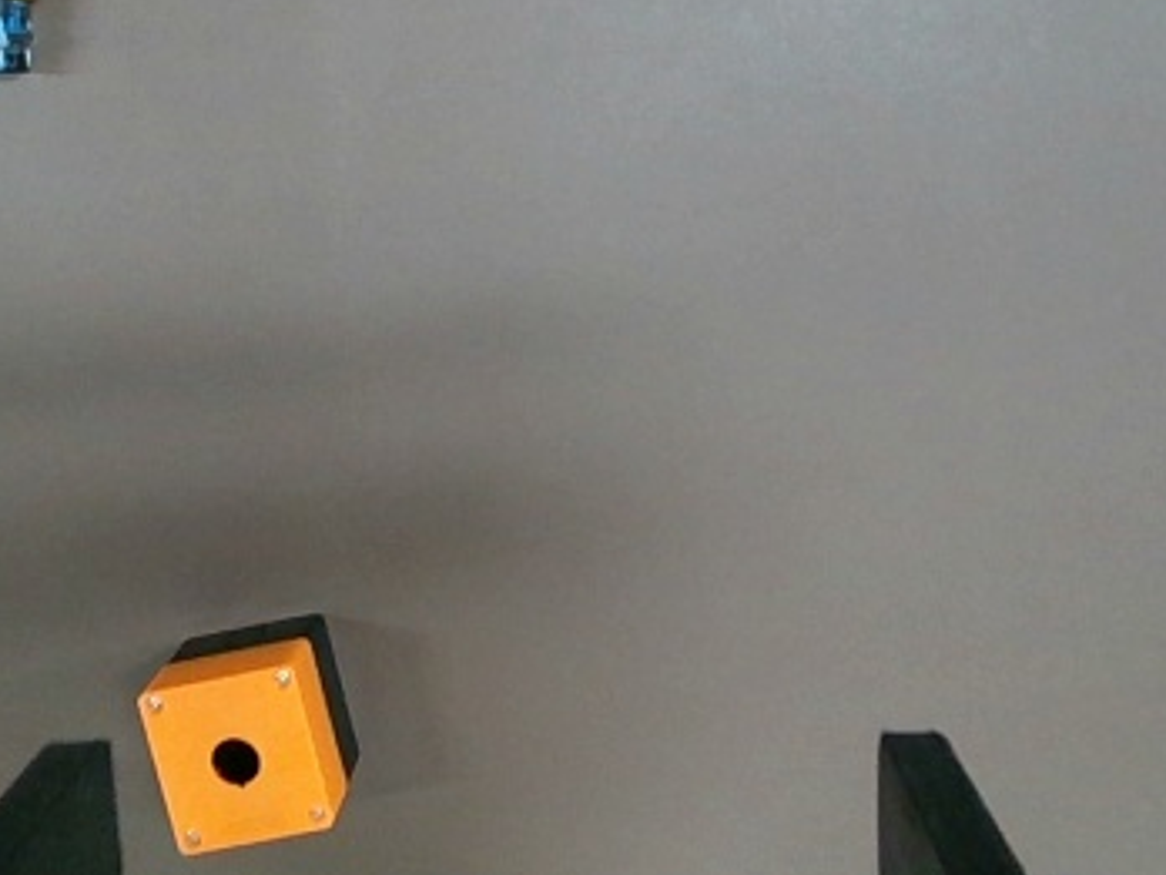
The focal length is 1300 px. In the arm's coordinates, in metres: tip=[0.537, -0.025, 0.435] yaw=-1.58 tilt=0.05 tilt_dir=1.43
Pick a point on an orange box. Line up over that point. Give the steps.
Orange box: at (252, 742)
Spot straight below the gripper: (601, 310)
Gap right in the image ~ -0.154 m
Gap up in the image ~ -0.181 m
Image right, in the arm's axes = (cos(yaw), sin(yaw)) = (cos(-1.58), sin(-1.58)) = (-0.009, -1.000)
Image up, in the arm's axes = (-sin(yaw), cos(yaw)) = (1.000, -0.009)
Move = gap right * image right + gap up * image up = -0.154 * (-0.009, -1.000) + (-0.181) * (1.000, -0.009) = (-0.180, 0.156) m
Goal = tip + move = (0.537, -0.025) + (-0.180, 0.156) = (0.357, 0.131) m
Length of the move = sqrt((-0.180)**2 + 0.156**2) = 0.238 m
Lined up before the move (within 0.02 m)? 0.238 >= 0.02, so no
